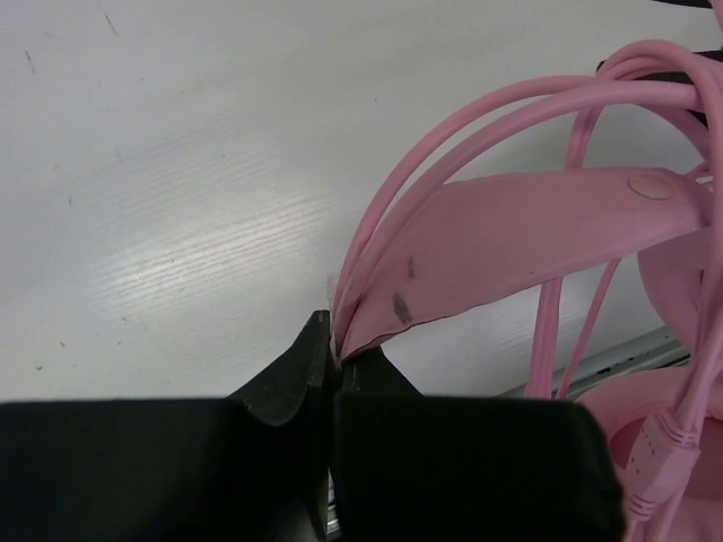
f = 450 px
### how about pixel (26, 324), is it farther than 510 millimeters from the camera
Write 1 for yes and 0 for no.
0

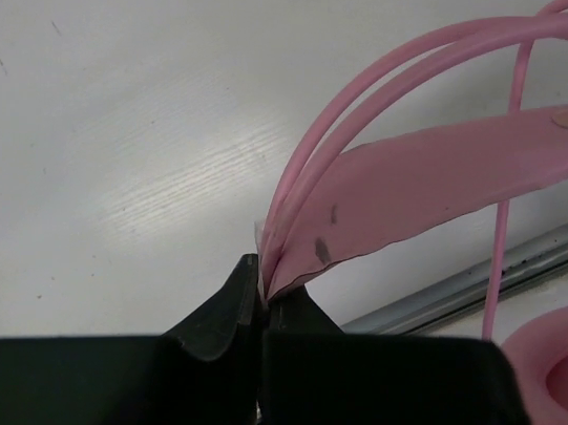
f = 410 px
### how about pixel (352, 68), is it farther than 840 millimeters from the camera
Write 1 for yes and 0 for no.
0

